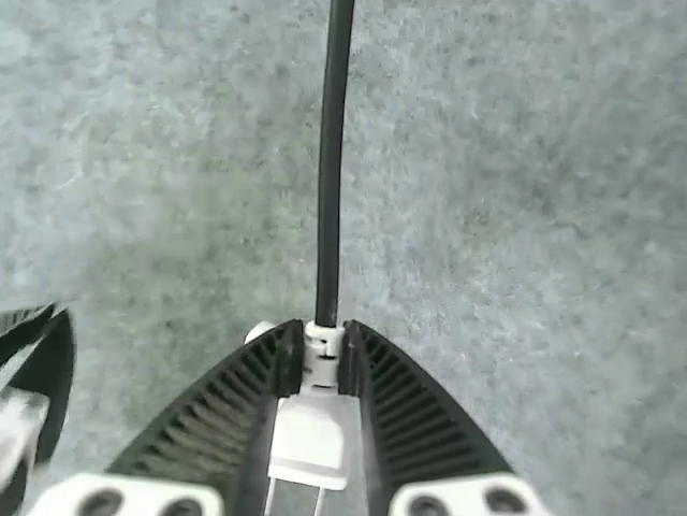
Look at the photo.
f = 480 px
Operator: What depth does the camera see the white two-prong plug at [311, 430] at?
[A] 0.125m
[B] 0.234m
Robot: A
Operator: Say the depth of pixel [619, 217].
[A] 0.115m
[B] 0.201m
Robot: B
Operator: Report the depth value at pixel [250, 17].
[A] 0.128m
[B] 0.082m
[C] 0.199m
[D] 0.053m
Robot: C
Operator: Give an estimate of the distance between the white two-prong plug at [311, 430] and pixel [619, 217].
[A] 0.155m
[B] 0.108m
Robot: A
Operator: I'm checking: pixel [478, 59] further than 0.5m from the camera?
[A] Yes
[B] No
Robot: B
Operator: Estimate, in the real 3D scene, the distance from pixel [250, 17] to pixel [478, 59].
[A] 0.145m
[B] 0.094m
[C] 0.222m
Robot: B
Operator: Pixel [632, 45]: more than 0.1m from the lens or not?
[A] Yes
[B] No
Robot: A
Operator: Pixel [217, 117] — depth?
[A] 0.315m
[B] 0.208m
Robot: B
